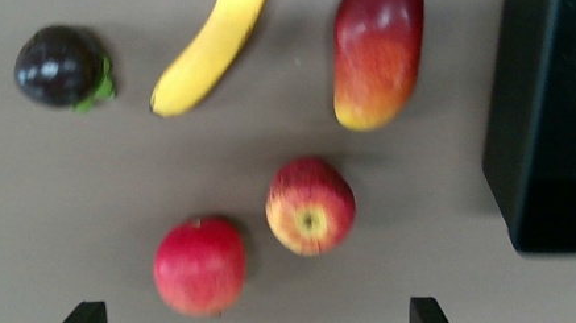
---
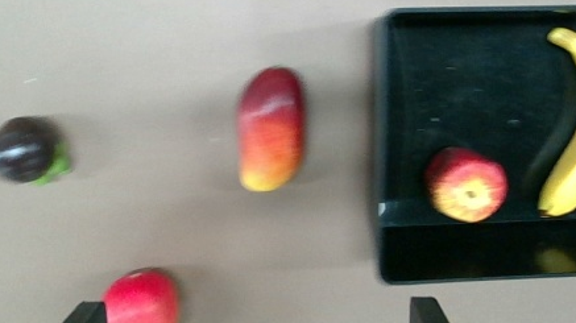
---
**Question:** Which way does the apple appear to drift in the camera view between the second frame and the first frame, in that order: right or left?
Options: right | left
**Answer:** left

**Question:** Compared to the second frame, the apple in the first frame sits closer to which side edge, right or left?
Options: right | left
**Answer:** left

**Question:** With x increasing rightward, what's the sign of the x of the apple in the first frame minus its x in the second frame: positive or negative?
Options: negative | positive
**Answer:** negative

